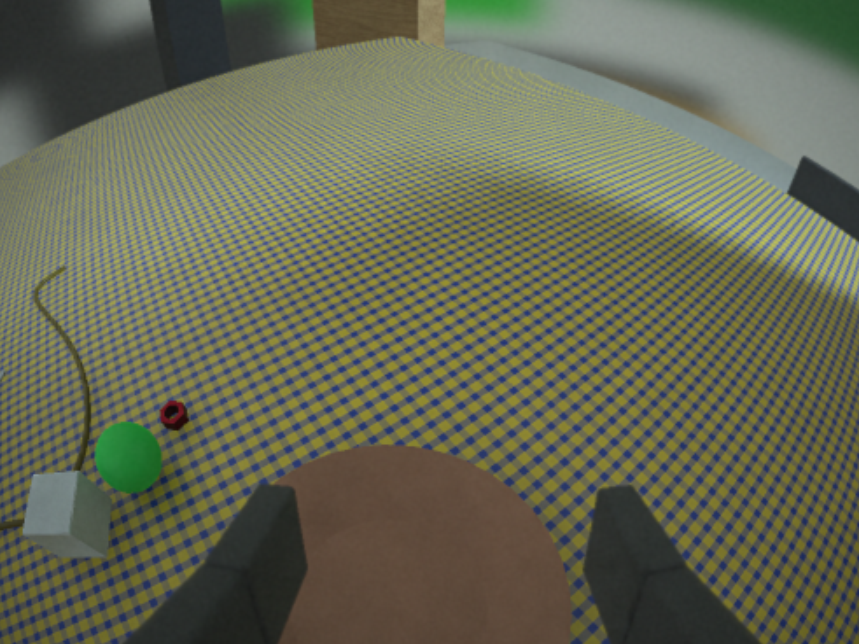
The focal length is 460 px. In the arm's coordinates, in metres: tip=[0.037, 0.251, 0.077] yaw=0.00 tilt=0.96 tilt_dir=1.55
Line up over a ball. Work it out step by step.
Ball: pixel (128, 457)
Going straight down, the gripper lands at: (437, 615)
Error right in the image: about -0.159 m
Error up in the image: about 0.051 m
Image right, in the arm's axes = (cos(yaw), sin(yaw)) = (cos(0.00), sin(0.00)) = (1.000, 0.000)
Image up, in the arm's axes = (-sin(yaw), cos(yaw)) = (0.000, 1.000)
Move = error right * image right + error up * image up = -0.159 * (1.000, 0.000) + 0.051 * (0.000, 1.000) = (-0.159, 0.051) m
Goal = tip + move = (0.037, 0.251) + (-0.159, 0.051) = (-0.122, 0.302) m
Distance to move = sqrt((-0.159)^2 + 0.051^2) = 0.167 m
Lined up before the move (within 0.02 m)? 0.167 >= 0.02, so no
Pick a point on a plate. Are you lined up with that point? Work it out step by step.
Plate: pixel (413, 606)
Going straight down, the gripper lands at: (437, 615)
Error right in the image: about -0.010 m
Error up in the image: about 0.004 m
Image right, in the arm's axes = (cos(yaw), sin(yaw)) = (cos(0.00), sin(0.00)) = (1.000, 0.000)
Image up, in the arm's axes = (-sin(yaw), cos(yaw)) = (0.000, 1.000)
Move = error right * image right + error up * image up = -0.010 * (1.000, 0.000) + 0.004 * (0.000, 1.000) = (-0.010, 0.004) m
Goal = tip + move = (0.037, 0.251) + (-0.010, 0.004) = (0.027, 0.255) m
Distance to move = sqrt((-0.010)^2 + 0.004^2) = 0.011 m
Lined up (within 0.02 m)? 0.011 < 0.02, so yes
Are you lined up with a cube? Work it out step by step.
Cube: pixel (69, 515)
Going straight down, the gripper lands at: (437, 615)
Error right in the image: about -0.182 m
Error up in the image: about 0.011 m
Image right, in the arm's axes = (cos(yaw), sin(yaw)) = (cos(0.00), sin(0.00)) = (1.000, 0.000)
Image up, in the arm's axes = (-sin(yaw), cos(yaw)) = (0.000, 1.000)
Move = error right * image right + error up * image up = -0.182 * (1.000, 0.000) + 0.011 * (0.000, 1.000) = (-0.182, 0.011) m
Goal = tip + move = (0.037, 0.251) + (-0.182, 0.011) = (-0.145, 0.262) m
Distance to move = sqrt((-0.182)^2 + 0.011^2) = 0.182 m
Lined up (within 0.02 m)? 0.182 >= 0.02, so no
